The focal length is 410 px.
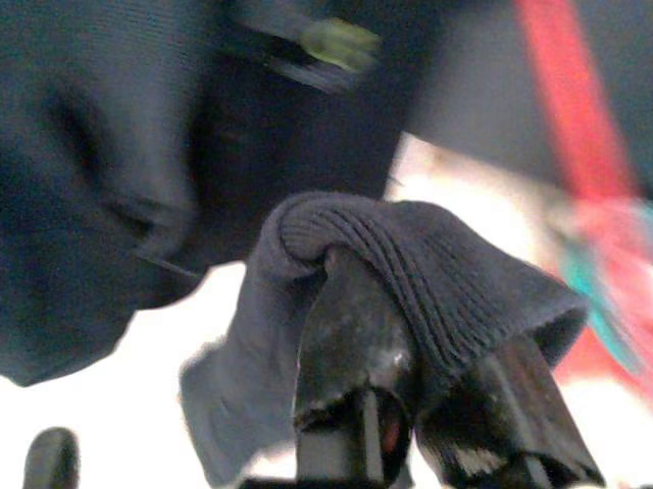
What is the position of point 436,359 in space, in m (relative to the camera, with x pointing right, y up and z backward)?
(0.015, -0.016, -0.056)

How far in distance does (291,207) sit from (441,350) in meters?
0.04

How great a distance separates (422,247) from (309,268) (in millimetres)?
29

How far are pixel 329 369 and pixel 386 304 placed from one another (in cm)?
1.2

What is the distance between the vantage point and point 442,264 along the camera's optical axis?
6.2 cm

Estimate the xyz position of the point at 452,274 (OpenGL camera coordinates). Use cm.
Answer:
(1.8, -0.5, -6.1)

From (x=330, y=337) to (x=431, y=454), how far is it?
0.89 inches

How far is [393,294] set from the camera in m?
0.06

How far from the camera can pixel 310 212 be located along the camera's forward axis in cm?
7.7

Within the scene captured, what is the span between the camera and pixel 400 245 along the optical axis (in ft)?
0.21

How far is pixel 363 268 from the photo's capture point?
0.07 meters

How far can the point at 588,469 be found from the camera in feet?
0.19

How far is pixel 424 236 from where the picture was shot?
66mm

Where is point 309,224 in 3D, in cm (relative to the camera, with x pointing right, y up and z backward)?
(-0.3, 0.3, -7.9)

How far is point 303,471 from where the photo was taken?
0.06 meters

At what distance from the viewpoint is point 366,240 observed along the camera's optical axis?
67 millimetres

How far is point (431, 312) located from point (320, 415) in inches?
0.82
